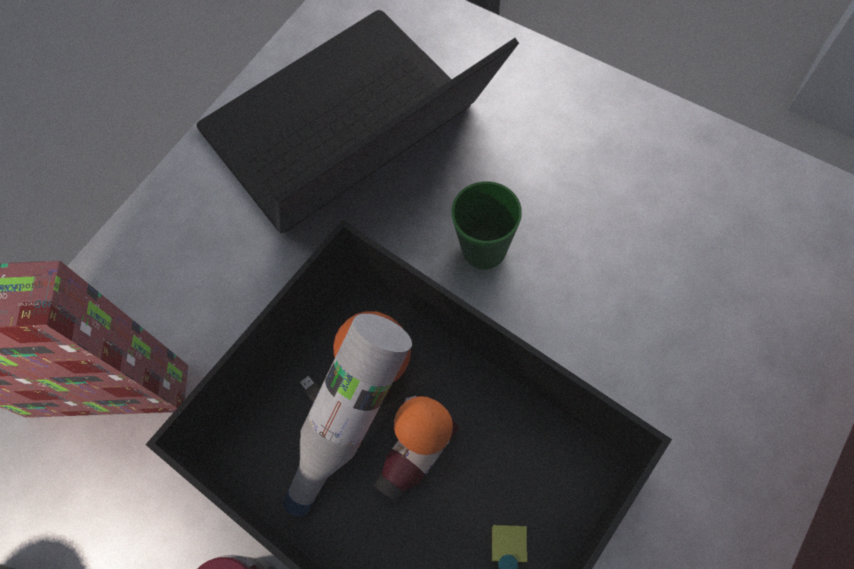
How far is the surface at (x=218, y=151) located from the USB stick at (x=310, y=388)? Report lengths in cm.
35.4
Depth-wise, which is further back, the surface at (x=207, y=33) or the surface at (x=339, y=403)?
surface at (x=207, y=33)
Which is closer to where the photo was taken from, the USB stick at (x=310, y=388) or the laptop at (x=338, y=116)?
USB stick
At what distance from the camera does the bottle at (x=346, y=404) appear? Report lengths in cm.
67.6
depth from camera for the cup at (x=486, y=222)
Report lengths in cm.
88.0
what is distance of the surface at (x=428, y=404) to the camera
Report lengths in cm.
71.1
